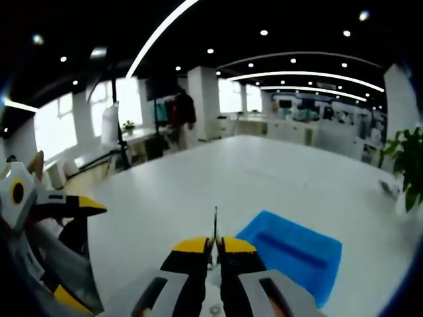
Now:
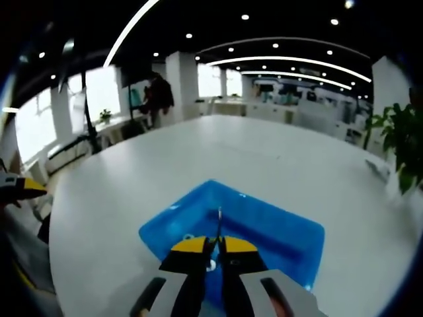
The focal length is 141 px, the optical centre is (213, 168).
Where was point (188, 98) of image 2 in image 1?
[209, 113]
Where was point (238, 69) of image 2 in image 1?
[257, 84]
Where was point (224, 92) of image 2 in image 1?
[244, 108]
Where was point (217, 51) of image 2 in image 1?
[237, 67]
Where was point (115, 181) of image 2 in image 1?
[162, 202]
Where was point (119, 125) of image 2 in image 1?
[143, 138]
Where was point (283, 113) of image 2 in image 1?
[303, 132]
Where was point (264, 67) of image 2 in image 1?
[282, 82]
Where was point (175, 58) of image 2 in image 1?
[197, 73]
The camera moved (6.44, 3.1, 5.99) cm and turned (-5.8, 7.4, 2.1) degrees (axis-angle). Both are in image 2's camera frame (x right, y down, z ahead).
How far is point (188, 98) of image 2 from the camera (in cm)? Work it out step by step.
Same point in image 1: (209, 113)
Lens distortion: too large to triangulate
Estimated depth ≈ 360.6 cm
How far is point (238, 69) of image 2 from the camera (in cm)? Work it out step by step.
Same point in image 1: (257, 84)
Lens distortion: too large to triangulate
Estimated depth ≈ 477.0 cm
